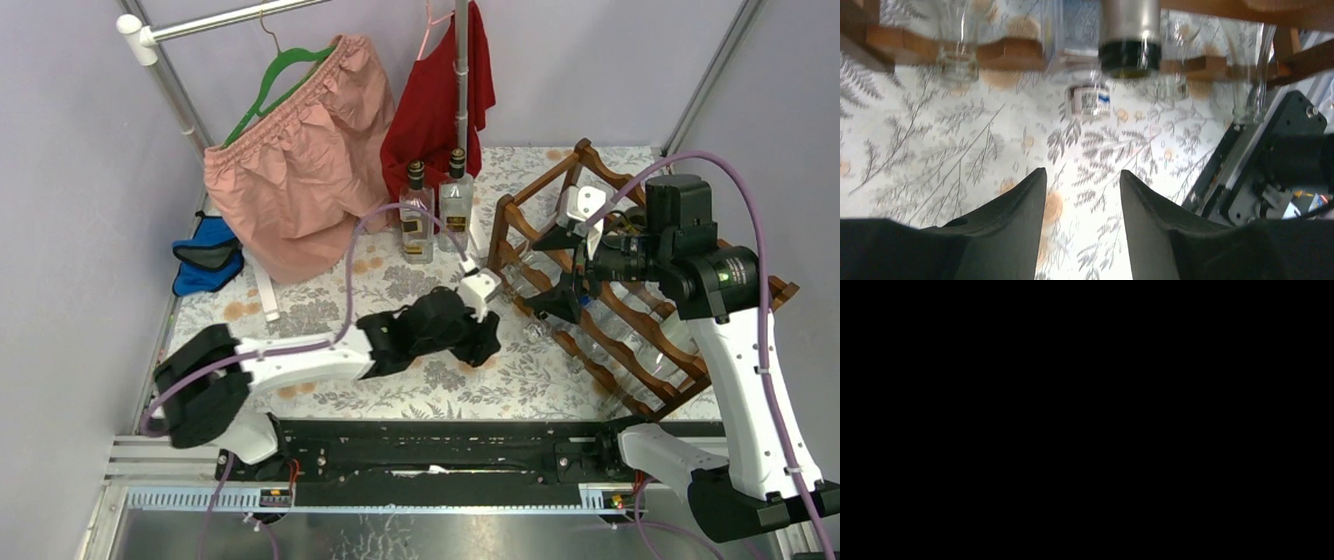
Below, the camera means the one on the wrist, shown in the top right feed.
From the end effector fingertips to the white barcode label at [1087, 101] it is 2.1 in.
